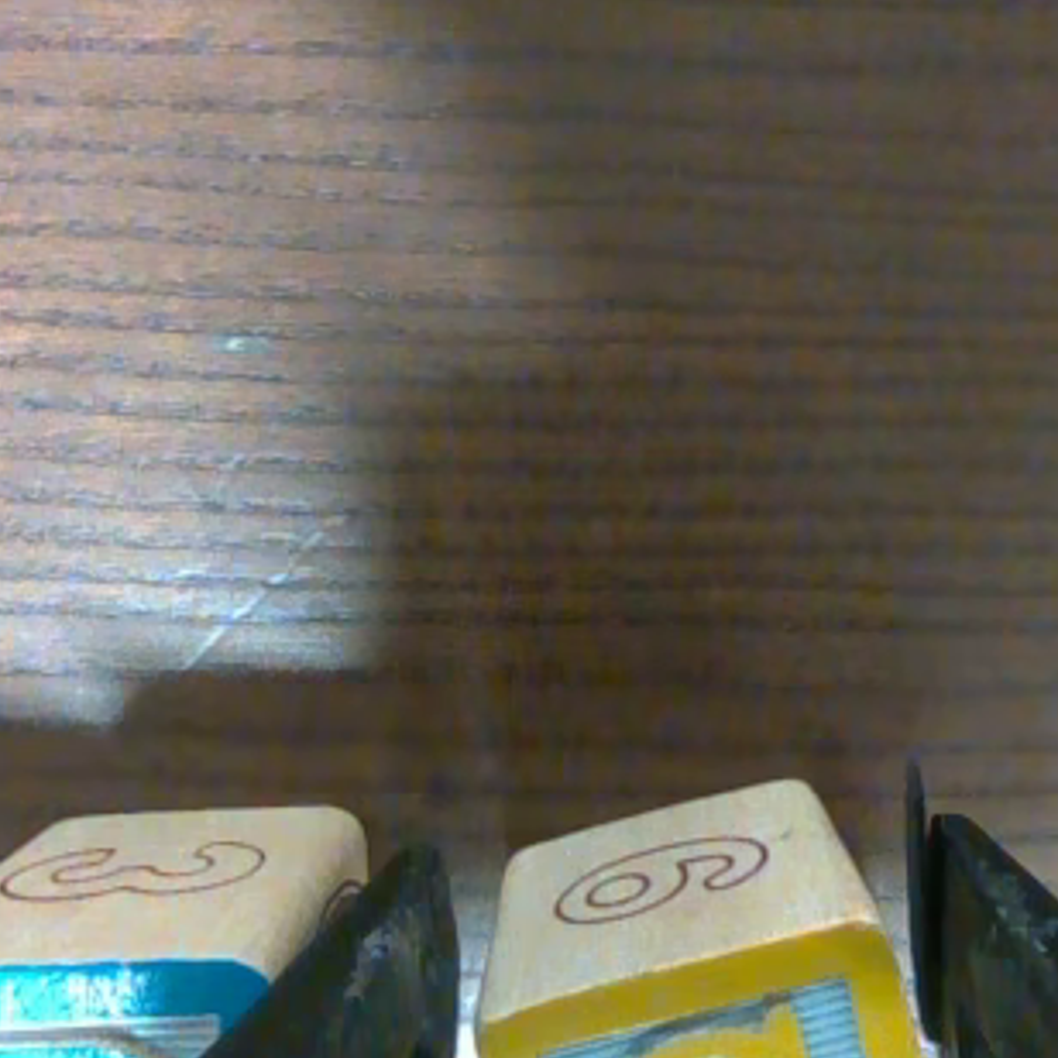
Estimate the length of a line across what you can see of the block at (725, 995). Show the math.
Real size ≈ 2.9 cm
Edge pixels: (479, 1053), (894, 956)
Size in the image = √((894 - 479)² + (1053 - 956)²) = 426 px
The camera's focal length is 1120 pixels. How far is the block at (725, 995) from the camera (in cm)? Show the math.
Depth = focal length × real size / size in the image = 1120 × 2.9 / 426 = 7.6 cm
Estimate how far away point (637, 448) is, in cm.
10.3
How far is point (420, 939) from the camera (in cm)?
8.2
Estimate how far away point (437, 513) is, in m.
0.10
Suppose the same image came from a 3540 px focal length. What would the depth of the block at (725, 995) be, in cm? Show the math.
Depth = focal length × real size / size in the image = 3540 × 2.9 / 426 = 24.1 cm
